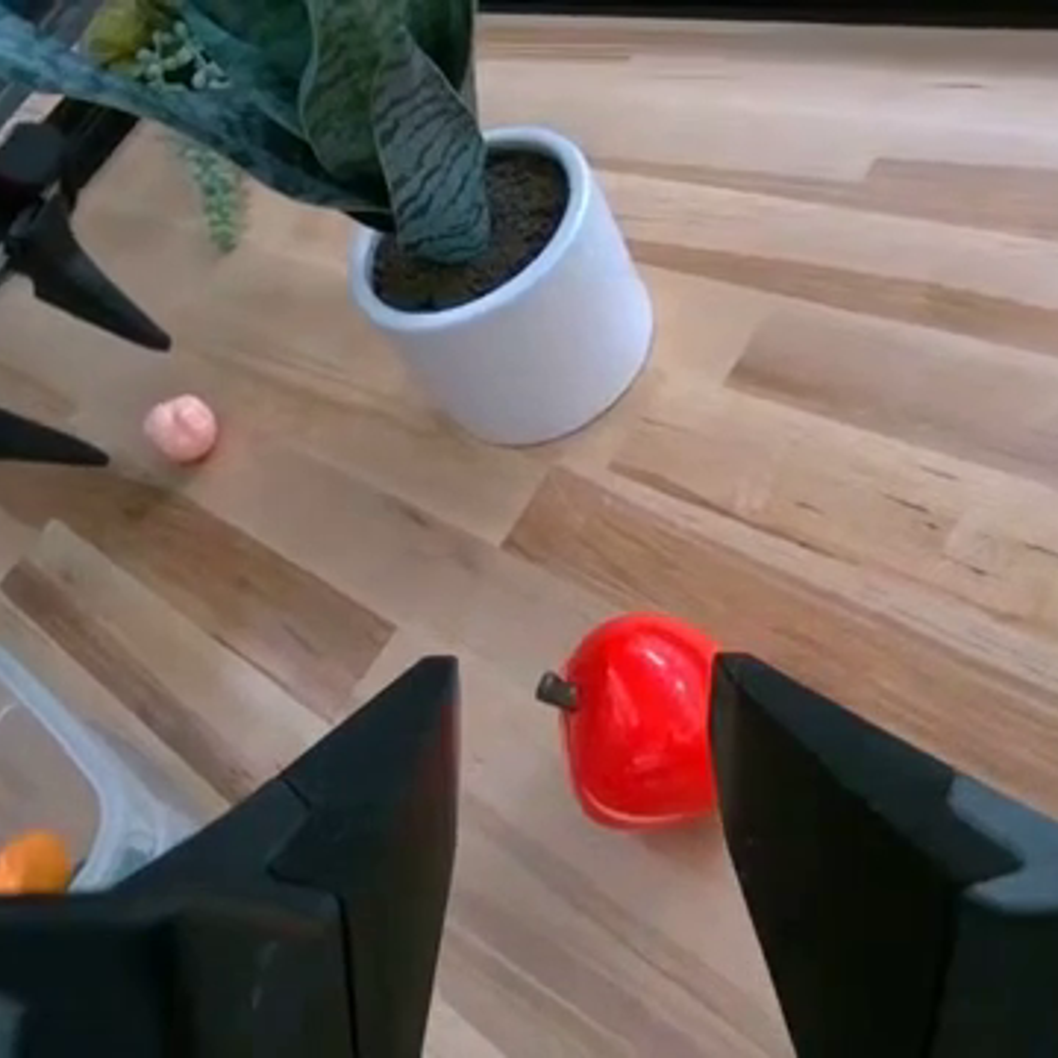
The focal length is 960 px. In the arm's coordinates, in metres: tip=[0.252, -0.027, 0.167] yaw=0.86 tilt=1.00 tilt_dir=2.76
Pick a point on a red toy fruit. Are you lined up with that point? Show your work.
Red toy fruit: at (627, 695)
Spot straight below the gripper: (862, 934)
Offset right in the picture ≈ -0.040 m
Offset up in the picture ≈ 0.054 m
Picture right, in the arm's axes = (cos(yaw), sin(yaw)) = (cos(0.86), sin(0.86)) = (0.652, 0.758)
Picture up, in the arm's axes = (-sin(yaw), cos(yaw)) = (-0.758, 0.652)
Move = offset right × picture right + offset up × picture up = -0.040 × (0.652, 0.758) + 0.054 × (-0.758, 0.652) = (-0.067, 0.005) m
Goal = tip + move = (0.252, -0.027) + (-0.067, 0.005) = (0.185, -0.022) m
Distance to move = √((-0.067)² + 0.005²) = 0.067 m
Lined up (within 0.02 m)? 0.067 ≥ 0.02, so no
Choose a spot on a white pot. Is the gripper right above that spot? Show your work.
White pot: at (524, 357)
Spot straight below the gripper: (862, 934)
Offset right in the picture ≈ -0.069 m
Offset up in the picture ≈ 0.185 m
Picture right, in the arm's axes = (cos(yaw), sin(yaw)) = (cos(0.86), sin(0.86)) = (0.652, 0.758)
Picture up, in the arm's axes = (-sin(yaw), cos(yaw)) = (-0.758, 0.652)
Move = offset right × picture right + offset up × picture up = -0.069 × (0.652, 0.758) + 0.185 × (-0.758, 0.652) = (-0.185, 0.068) m
Goal = tip + move = (0.252, -0.027) + (-0.185, 0.068) = (0.067, 0.041) m
Distance to move = √((-0.185)² + 0.068²) = 0.197 m
Lined up (within 0.02 m)? 0.197 ≥ 0.02, so no
